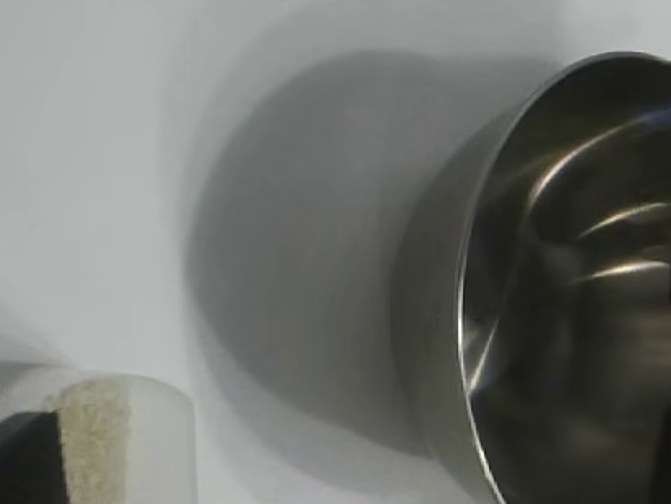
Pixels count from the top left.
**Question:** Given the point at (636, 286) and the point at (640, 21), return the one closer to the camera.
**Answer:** The point at (636, 286).

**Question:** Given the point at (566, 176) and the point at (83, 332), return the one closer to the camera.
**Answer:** The point at (83, 332).

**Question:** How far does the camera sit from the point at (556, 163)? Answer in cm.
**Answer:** 37.8 cm.

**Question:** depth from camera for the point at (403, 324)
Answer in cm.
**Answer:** 35.3 cm.

